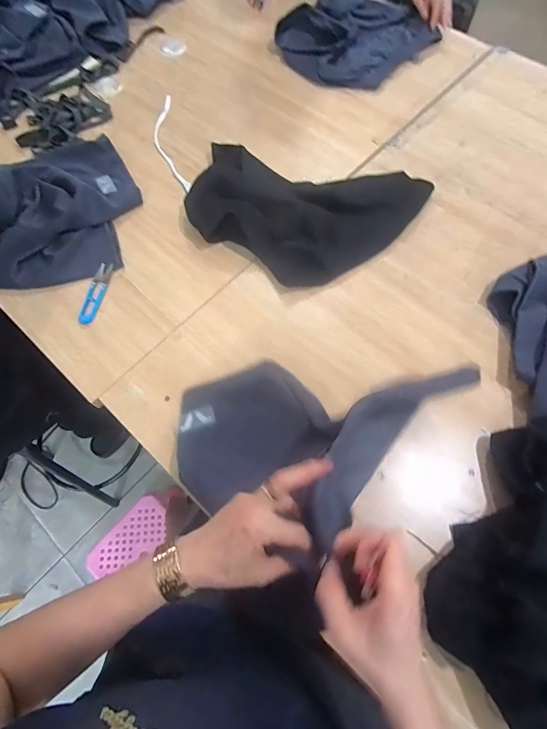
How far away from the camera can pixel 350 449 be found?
383 mm

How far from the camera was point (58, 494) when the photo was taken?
1.216m

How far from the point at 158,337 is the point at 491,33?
1923 millimetres

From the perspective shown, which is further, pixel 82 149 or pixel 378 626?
pixel 82 149

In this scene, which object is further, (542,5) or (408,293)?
(542,5)

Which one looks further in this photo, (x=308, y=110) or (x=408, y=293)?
(x=308, y=110)

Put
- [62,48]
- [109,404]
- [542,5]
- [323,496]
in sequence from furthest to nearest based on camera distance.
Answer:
[542,5] > [62,48] > [109,404] > [323,496]

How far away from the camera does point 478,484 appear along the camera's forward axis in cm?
50.8

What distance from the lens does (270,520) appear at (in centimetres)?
33.9

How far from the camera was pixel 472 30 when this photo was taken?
1550 mm

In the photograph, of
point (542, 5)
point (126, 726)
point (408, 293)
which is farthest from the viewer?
point (542, 5)

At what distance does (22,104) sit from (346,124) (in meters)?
0.727

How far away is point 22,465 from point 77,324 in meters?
0.919

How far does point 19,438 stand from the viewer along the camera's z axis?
0.694 m

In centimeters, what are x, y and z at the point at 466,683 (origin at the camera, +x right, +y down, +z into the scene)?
(21.7, 35.9, 41.9)

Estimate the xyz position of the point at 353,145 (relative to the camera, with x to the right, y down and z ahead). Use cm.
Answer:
(16.7, -45.6, 77.9)

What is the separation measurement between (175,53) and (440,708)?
1.310 meters

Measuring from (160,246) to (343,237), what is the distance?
32.7cm

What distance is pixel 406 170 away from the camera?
738mm

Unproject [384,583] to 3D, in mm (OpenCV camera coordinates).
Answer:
(80, 159, 272)

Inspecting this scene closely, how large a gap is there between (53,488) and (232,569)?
1.125 meters

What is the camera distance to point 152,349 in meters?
0.603

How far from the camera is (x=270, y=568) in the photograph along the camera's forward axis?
34.1 cm
